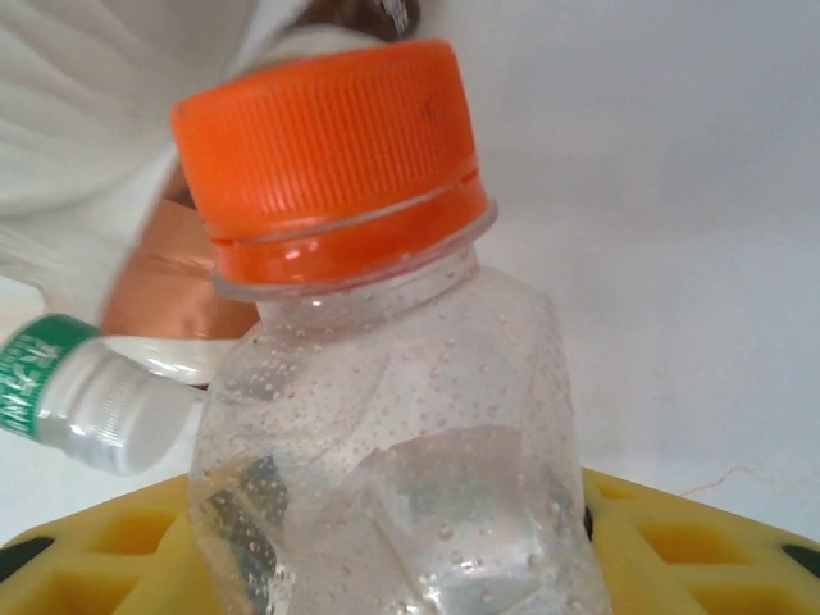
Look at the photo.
Suppose someone insists the white-capped bottle near (90, 404) is not farther from the camera than the ribbed orange cap near (332, 154). Are they wrong or right?
Answer: Wrong
Would the centre of the photo get closer to the white-capped bottle near (90, 404) if the white-capped bottle near (90, 404) were nudged slightly leftward?
Answer: No
If a person has spotted the ribbed orange cap near (332, 154), is looking rightward in the picture the right advice for finding the white-capped bottle near (90, 404)?
Answer: No
